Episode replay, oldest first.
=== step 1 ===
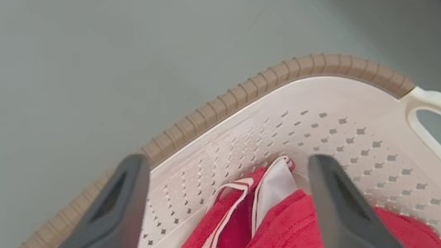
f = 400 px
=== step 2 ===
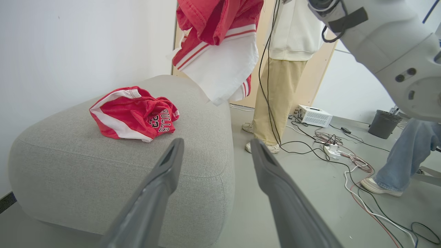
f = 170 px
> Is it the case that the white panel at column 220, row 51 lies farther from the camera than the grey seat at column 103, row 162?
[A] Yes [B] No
[B]
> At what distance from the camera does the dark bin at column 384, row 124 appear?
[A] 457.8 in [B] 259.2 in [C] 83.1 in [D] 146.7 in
[C]
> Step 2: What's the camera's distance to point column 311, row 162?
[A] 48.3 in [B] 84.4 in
[A]
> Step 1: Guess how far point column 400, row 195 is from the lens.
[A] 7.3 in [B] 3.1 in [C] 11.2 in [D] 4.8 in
[C]
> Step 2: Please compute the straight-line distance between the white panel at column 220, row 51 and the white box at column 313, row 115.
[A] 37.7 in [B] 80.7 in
[B]
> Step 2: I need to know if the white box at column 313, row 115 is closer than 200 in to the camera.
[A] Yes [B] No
[A]
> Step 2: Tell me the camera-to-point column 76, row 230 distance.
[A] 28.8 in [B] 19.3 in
[B]
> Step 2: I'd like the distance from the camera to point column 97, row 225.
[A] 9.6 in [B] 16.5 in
[B]
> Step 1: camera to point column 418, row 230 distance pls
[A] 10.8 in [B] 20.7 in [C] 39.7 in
[A]
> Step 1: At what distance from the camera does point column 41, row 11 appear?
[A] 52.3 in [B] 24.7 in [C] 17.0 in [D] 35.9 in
[C]
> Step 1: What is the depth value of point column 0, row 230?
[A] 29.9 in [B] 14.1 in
[B]
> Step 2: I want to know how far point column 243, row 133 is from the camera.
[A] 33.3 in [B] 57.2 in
[B]
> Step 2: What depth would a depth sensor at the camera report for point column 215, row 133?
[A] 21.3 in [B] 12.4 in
[A]
